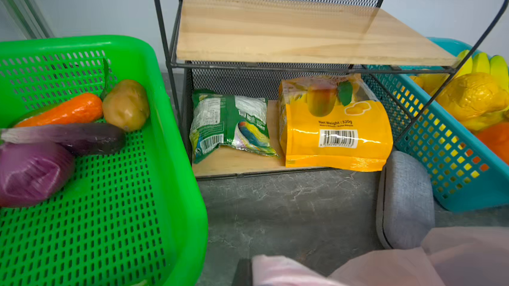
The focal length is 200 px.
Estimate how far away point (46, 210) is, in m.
0.237
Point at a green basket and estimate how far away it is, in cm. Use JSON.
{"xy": [119, 230], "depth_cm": 23.0}
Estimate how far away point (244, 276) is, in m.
0.080
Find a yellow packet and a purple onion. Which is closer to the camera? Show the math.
Yellow packet: pixel (334, 119), depth: about 26.3 cm
Purple onion: pixel (30, 171), depth: about 20.8 cm
Compare the depths: 20.8 < 26.3
Closer to the camera: purple onion
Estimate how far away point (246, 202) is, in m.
0.273
